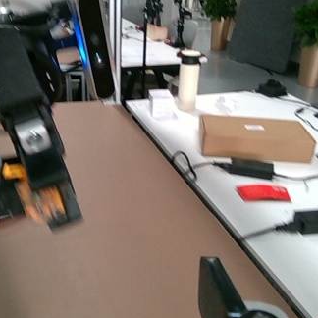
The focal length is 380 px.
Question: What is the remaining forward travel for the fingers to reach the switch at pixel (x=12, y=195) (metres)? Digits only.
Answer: 0.174

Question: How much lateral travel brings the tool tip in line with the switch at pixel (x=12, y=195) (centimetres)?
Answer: 8.1 left

